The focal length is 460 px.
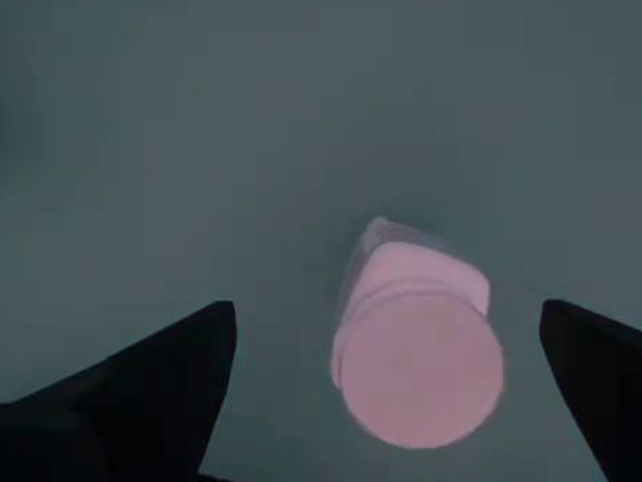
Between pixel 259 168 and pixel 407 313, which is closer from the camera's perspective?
pixel 407 313

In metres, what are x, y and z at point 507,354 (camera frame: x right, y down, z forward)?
(0.072, 0.043, 0.170)

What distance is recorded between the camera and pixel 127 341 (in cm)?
17.7

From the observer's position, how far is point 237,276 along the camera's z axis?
17.1 centimetres

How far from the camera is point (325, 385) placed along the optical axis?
0.578ft

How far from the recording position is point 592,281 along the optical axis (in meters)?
0.16

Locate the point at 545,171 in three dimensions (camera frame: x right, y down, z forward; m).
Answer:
(0.081, -0.025, 0.159)

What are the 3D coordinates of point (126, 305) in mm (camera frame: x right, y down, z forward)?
(-73, 24, 175)

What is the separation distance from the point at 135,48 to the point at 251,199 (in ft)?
0.21

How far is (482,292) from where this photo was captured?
0.367 feet

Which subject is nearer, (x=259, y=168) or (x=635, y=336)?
(x=635, y=336)

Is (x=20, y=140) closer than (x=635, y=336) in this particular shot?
No

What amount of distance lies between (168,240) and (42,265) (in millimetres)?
48

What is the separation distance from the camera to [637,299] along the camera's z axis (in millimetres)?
164

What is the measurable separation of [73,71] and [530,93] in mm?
158

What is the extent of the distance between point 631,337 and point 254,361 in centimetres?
13.0

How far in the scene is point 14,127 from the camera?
0.17 m

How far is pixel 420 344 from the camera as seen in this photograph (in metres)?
0.09

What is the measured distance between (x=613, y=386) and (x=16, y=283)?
193 mm

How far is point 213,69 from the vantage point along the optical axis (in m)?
0.16
